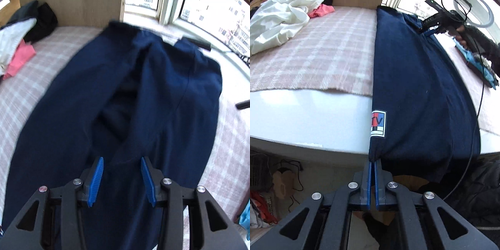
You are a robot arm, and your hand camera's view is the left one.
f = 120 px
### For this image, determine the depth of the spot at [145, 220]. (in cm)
The depth is 10.5 cm.

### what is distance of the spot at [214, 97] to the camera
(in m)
Around 0.143 m.

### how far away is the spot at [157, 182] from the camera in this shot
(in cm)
The camera is 7.5 cm from the spot at [157, 182].

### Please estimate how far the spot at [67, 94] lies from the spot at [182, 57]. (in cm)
Around 19.0 cm.

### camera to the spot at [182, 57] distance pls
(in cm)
It's roughly 15.8 cm from the lens.

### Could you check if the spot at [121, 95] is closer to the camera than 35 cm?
yes

